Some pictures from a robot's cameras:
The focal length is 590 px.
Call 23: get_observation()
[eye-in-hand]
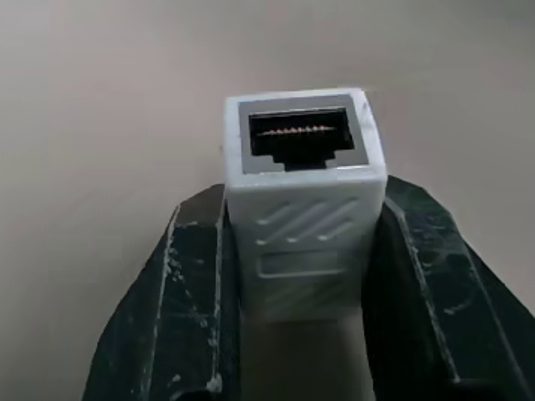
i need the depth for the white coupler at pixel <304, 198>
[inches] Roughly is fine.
3
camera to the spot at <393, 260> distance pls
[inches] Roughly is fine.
3
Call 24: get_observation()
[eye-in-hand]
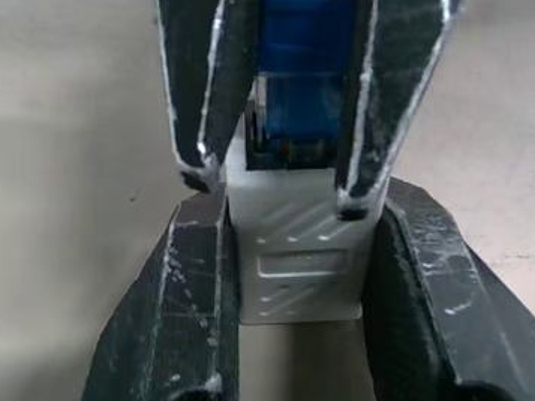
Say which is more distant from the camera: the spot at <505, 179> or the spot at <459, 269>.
spot at <505, 179>
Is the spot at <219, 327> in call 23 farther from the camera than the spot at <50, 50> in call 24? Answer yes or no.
no
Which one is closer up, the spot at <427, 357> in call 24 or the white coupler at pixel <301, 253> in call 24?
spot at <427, 357> in call 24
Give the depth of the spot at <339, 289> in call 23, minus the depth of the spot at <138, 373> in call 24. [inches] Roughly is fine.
1
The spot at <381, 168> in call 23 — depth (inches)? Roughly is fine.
3
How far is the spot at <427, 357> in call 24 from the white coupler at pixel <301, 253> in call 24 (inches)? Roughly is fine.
1
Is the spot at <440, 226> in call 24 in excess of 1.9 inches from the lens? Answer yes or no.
yes
